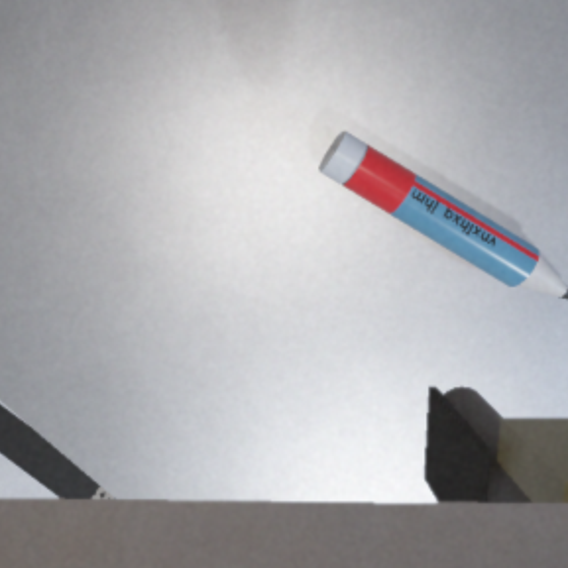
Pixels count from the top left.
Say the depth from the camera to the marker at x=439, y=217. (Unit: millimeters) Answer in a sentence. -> The scene depth at the marker at x=439, y=217 is 234 millimeters.
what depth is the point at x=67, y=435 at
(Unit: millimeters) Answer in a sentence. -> As far as I can tell, the point at x=67, y=435 is 257 millimeters from the camera.
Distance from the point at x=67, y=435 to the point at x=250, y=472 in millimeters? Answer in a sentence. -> Measured point to point, the point at x=250, y=472 and the point at x=67, y=435 are 75 millimeters apart.
